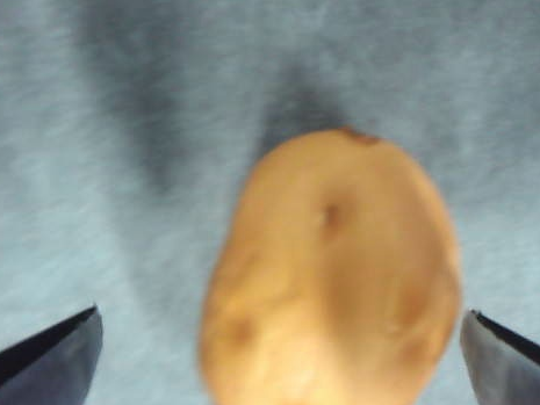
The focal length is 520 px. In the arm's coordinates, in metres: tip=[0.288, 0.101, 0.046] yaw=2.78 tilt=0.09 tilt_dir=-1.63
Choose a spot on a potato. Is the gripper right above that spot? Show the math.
Potato: at (335, 298)
Spot straight below the gripper: (291, 321)
Offset right in the picture ≈ 0.010 m
Offset up in the picture ≈ 0.011 m
Picture right, in the arm's axes = (cos(yaw), sin(yaw)) = (cos(2.78), sin(2.78)) = (-0.935, 0.354)
Picture up, in the arm's axes = (-sin(yaw), cos(yaw)) = (-0.354, -0.935)
Move = offset right × picture right + offset up × picture up = 0.010 × (-0.935, 0.354) + 0.011 × (-0.354, -0.935) = (-0.013, -0.007) m
New position = tip + move = (0.288, 0.101) + (-0.013, -0.007) = (0.275, 0.094) m
Length of the move = √((-0.013)² + (-0.007)²) = 0.015 m
Lined up (within 0.02 m)? 0.015 < 0.02, so yes
